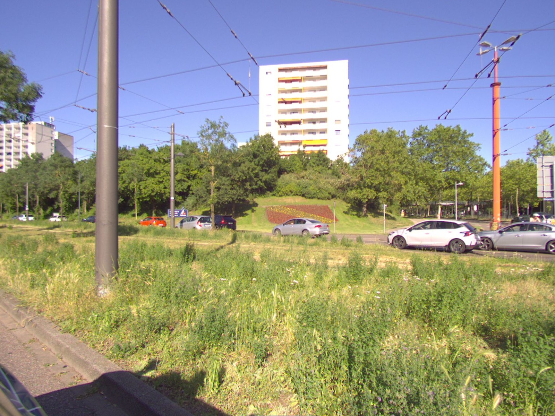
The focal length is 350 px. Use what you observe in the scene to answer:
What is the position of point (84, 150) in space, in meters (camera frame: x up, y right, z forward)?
(3.55, -12.32, 22.13)

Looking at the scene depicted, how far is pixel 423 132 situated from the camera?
71.5 metres

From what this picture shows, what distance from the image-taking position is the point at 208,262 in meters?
10.1

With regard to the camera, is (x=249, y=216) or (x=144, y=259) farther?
(x=249, y=216)

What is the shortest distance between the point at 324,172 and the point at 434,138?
90.6ft

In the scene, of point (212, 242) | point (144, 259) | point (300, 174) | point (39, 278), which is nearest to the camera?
point (39, 278)

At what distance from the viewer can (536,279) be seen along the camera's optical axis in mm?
6803

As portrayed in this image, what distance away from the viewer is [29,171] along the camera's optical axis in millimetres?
48459

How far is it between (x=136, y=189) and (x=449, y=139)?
5869 cm

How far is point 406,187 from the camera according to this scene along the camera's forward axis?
44596 millimetres

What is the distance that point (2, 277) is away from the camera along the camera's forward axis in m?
7.16

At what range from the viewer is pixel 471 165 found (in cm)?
6876

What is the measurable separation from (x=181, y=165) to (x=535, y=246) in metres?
53.7

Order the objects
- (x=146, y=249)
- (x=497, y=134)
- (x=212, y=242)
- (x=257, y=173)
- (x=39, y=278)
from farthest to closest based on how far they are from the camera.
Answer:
(x=257, y=173) → (x=497, y=134) → (x=212, y=242) → (x=146, y=249) → (x=39, y=278)

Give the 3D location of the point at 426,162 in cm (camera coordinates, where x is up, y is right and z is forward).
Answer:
(926, 3091, 7142)

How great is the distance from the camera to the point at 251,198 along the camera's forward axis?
4523cm

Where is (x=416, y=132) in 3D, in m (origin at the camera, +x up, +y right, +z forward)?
(15.41, 29.12, 72.34)

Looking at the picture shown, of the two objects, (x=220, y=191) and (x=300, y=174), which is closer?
(x=220, y=191)

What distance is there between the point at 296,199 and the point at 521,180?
1789 inches

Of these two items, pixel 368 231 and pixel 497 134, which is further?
pixel 368 231

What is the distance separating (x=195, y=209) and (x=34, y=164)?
80.2 ft

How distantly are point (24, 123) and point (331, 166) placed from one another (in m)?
53.7

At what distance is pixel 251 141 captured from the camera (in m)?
51.7
